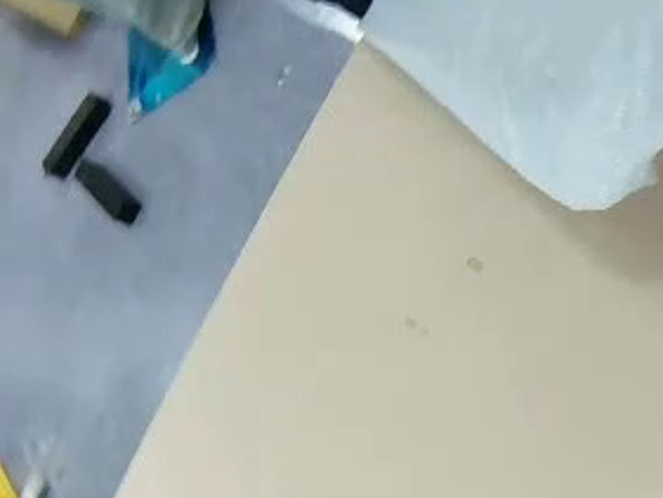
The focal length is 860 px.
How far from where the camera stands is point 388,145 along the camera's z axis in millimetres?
590

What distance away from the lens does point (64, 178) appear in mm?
2343

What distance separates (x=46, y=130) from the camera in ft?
8.103

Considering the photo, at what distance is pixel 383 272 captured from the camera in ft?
1.874

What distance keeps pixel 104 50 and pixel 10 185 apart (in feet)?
1.753

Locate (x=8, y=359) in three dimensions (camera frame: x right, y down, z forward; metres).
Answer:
(-0.950, 0.321, 2.373)

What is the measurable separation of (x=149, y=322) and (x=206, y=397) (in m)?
1.392

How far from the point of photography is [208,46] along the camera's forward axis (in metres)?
2.079

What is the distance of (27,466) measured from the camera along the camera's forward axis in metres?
2.227

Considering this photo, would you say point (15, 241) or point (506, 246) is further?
point (15, 241)

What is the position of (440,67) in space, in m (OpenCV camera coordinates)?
(0.067, -0.114, 0.523)

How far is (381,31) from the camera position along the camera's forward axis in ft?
1.939

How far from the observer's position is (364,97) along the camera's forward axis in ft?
2.004

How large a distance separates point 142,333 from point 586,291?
1.655 meters

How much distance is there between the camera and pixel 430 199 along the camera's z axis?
0.559 meters

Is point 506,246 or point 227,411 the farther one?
point 227,411

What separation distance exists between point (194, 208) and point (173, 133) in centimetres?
23.5

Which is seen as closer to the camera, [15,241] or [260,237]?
[260,237]

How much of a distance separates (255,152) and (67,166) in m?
0.720

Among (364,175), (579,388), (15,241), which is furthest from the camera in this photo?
(15,241)

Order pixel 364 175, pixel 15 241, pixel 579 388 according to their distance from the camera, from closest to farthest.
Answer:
pixel 579 388 → pixel 364 175 → pixel 15 241

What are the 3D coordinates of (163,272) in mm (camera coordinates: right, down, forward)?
(-397, 56, 1998)

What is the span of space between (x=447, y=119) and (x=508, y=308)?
13.8 cm
